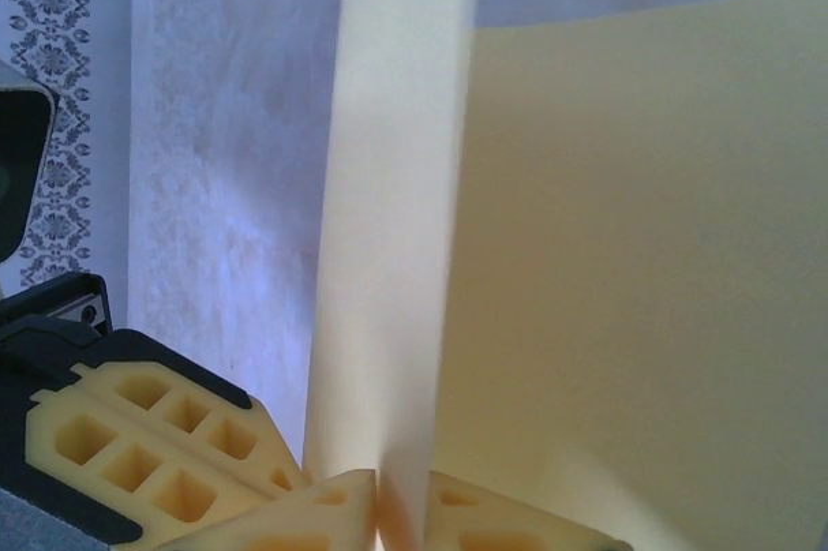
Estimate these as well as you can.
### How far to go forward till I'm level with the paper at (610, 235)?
About 2.5 cm

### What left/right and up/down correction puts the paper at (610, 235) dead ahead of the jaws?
Right by 4.0 cm and up by 3.9 cm

